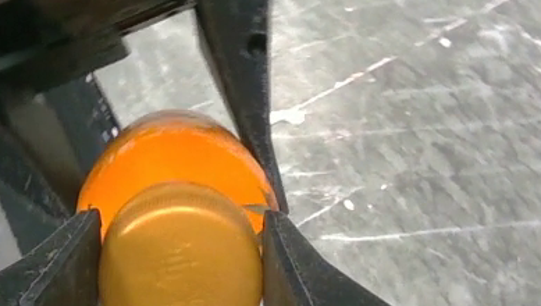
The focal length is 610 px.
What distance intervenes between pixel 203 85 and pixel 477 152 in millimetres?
214

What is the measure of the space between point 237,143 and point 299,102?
296mm

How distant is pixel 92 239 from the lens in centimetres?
12.4

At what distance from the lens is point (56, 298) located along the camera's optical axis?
0.087 meters

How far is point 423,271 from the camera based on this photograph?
458 millimetres

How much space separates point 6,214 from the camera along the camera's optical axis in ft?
1.600

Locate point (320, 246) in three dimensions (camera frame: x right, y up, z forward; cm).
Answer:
(3.6, -7.1, 46.6)

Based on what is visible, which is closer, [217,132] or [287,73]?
[217,132]

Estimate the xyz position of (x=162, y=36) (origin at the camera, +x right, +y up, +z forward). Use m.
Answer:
(-0.091, 0.096, 0.493)

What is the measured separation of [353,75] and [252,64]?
0.990 ft

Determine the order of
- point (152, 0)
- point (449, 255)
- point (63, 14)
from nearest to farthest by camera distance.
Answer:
point (63, 14)
point (152, 0)
point (449, 255)

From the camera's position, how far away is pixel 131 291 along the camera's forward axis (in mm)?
136

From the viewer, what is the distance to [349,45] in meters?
0.478

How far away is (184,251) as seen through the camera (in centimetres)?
13.5

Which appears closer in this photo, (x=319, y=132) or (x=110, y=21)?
(x=110, y=21)

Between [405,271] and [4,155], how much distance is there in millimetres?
347

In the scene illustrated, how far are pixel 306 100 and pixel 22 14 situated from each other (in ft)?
1.071

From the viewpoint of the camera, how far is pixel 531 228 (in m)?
0.454

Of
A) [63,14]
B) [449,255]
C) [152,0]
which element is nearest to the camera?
[63,14]

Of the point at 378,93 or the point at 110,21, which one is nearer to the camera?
the point at 110,21

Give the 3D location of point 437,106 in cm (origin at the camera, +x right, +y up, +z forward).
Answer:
(12.3, 3.5, 46.8)

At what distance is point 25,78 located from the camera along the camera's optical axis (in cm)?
20.0

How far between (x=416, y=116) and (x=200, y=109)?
0.166m
